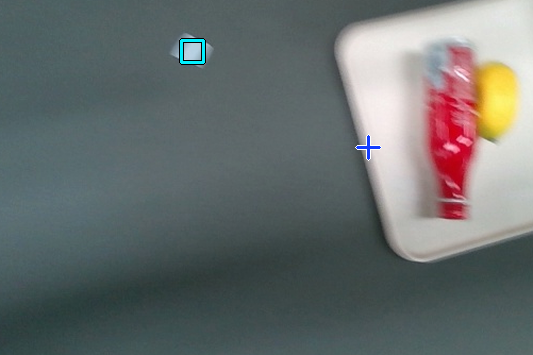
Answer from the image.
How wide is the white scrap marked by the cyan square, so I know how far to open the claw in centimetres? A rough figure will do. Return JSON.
{"result_cm": 4}
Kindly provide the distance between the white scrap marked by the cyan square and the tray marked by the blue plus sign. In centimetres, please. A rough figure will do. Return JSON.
{"result_cm": 22}
